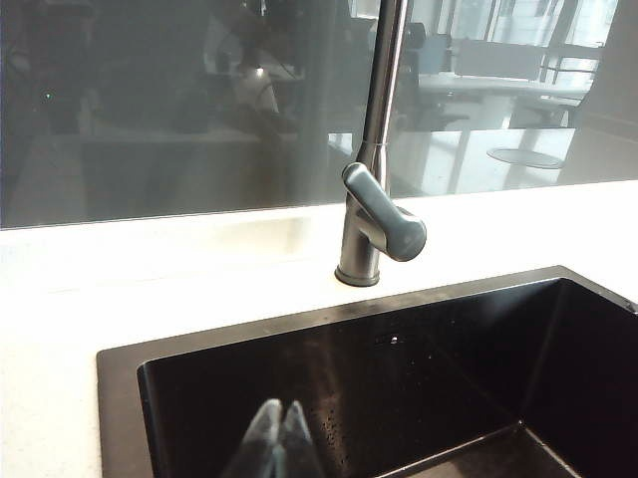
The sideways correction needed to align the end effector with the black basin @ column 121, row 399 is 4.8 inches to the left.
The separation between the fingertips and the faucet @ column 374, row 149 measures 13.5 inches.
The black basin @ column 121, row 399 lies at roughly 11.3 inches from the camera.
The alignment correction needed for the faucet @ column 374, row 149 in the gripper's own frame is 1.9 inches to the right and 1.9 inches down.
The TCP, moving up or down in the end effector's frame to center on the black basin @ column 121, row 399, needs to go 5.9 inches down.
